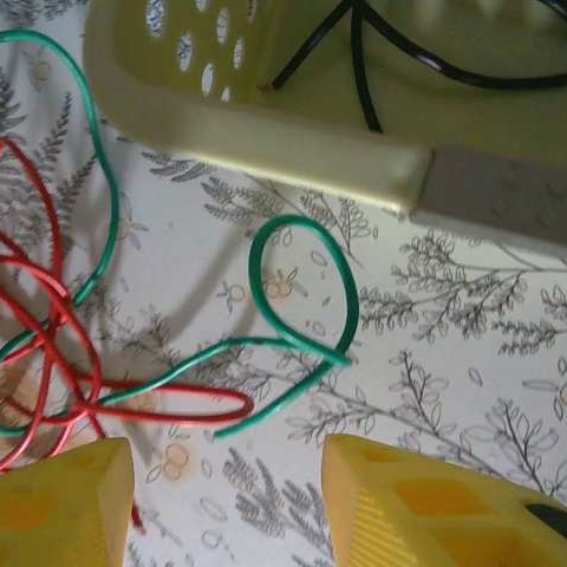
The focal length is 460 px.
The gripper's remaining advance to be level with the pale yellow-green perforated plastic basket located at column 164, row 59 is 4 cm.
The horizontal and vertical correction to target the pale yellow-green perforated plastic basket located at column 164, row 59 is 1 cm left and 7 cm up.
